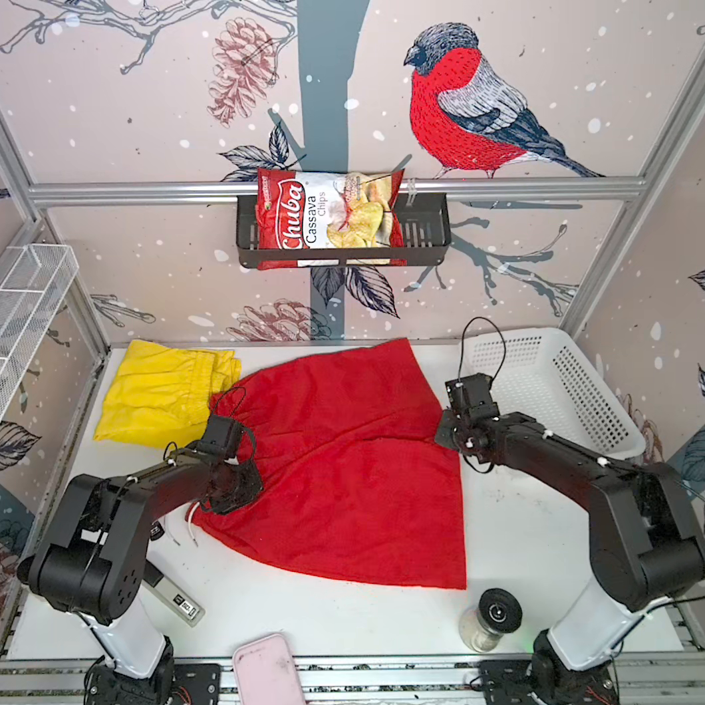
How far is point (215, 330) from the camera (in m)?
1.277
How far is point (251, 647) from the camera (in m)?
0.760
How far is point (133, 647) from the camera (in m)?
0.581
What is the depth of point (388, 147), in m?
0.934
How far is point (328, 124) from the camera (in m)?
0.912
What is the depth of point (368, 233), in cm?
91.1
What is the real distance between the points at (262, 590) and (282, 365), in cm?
53.1
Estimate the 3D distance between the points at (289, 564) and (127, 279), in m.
0.745
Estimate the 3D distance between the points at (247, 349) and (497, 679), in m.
0.879
